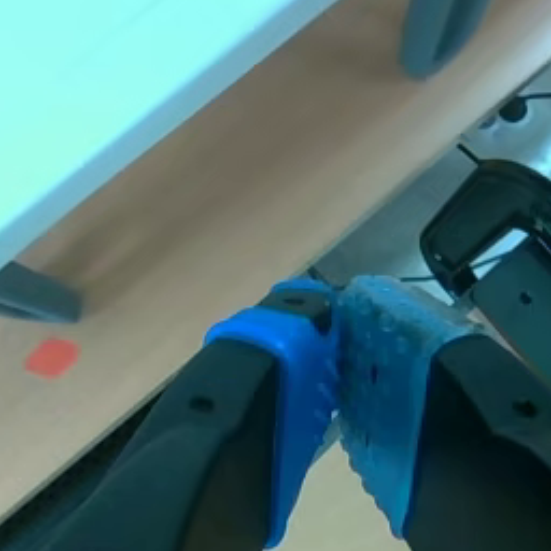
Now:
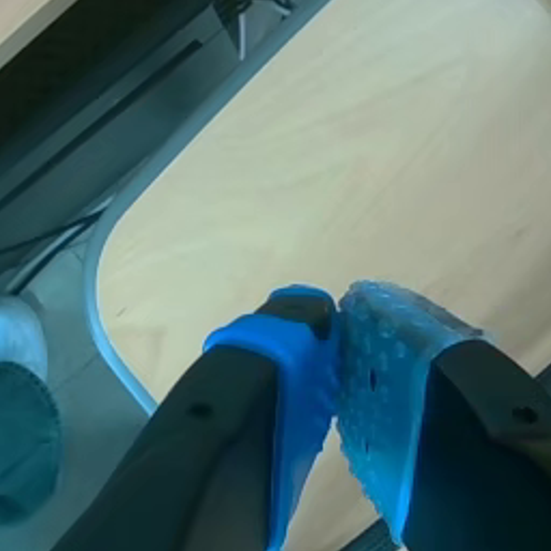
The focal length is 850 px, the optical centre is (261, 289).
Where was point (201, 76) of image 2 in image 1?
hidden
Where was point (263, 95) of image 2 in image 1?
[320, 482]
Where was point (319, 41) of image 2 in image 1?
hidden
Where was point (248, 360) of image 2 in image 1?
on the gripper
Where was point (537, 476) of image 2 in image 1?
on the gripper
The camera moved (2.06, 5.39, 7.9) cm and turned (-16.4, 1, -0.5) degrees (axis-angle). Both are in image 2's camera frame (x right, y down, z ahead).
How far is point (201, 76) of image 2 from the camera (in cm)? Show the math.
Match in image 1: hidden, so can't triangulate
Depth by eye ≈ 70.4 cm
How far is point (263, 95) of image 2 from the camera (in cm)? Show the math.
Match in image 1: (320, 482)
Lens distortion: small
Without the rotation = (320, 482) rotated by (16.4, -1, 0.5) degrees = (303, 236)
Disparity in y = 236 − 95 = 141 px
Pixels from centre = 236 − 289 = -53 px
Depth = (focal length × move down − pixels from centre × move ahead) ÷ disparity = (850 × 5.39 − (-53) × 7.9) ÷ 141 = (4581.5 − (-418.7)) ÷ 141 = 5000.2 ÷ 141 = 35.5 cm
